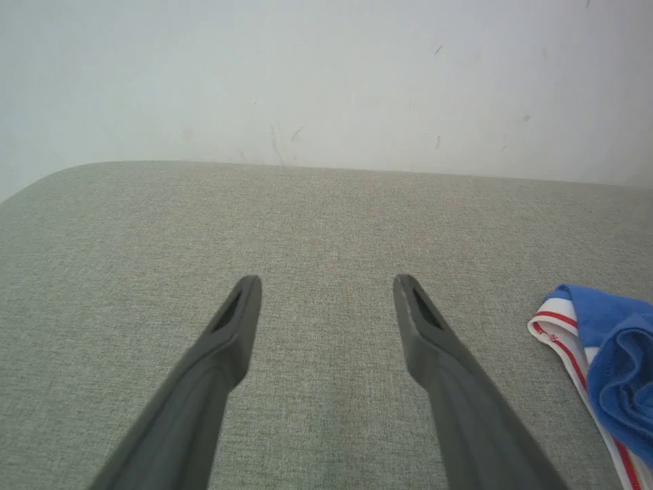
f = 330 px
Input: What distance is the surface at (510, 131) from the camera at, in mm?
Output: ~514 mm.
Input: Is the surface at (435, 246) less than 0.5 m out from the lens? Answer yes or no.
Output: Yes.
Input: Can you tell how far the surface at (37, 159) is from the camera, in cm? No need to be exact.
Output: ~61 cm.
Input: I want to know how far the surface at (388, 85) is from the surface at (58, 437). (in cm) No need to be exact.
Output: ~51 cm.
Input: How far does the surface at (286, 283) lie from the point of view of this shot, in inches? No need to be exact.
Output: ~10 in.
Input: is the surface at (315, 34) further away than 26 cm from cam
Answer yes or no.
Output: Yes.
